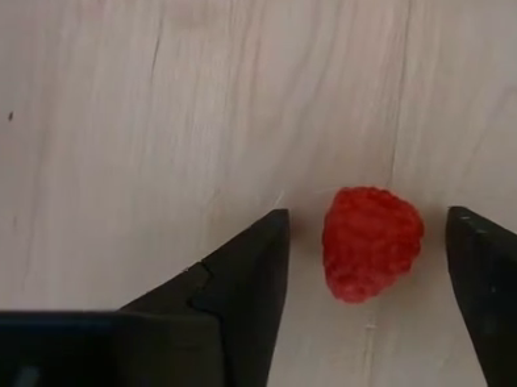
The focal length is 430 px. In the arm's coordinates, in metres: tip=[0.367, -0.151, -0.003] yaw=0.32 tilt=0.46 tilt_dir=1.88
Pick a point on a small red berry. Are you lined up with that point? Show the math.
Small red berry: pixel (372, 241)
Spot straight below the gripper: (357, 228)
Gap right in the image ≈ 0.002 m
Gap up in the image ≈ -0.002 m
Image right, in the arm's axes = (cos(yaw), sin(yaw)) = (cos(0.32), sin(0.32)) = (0.949, 0.315)
Image up, in the arm's axes = (-sin(yaw), cos(yaw)) = (-0.315, 0.949)
Move = gap right · image right + gap up · image up = 0.002 · (0.949, 0.315) + (-0.002) · (-0.315, 0.949) = (0.003, -0.001) m
Goal = tip + move = (0.367, -0.151) + (0.003, -0.001) = (0.370, -0.152) m
Length of the move = √(0.003² + (-0.001)²) = 0.003 m
Lined up (within 0.02 m)? 0.003 < 0.02, so yes
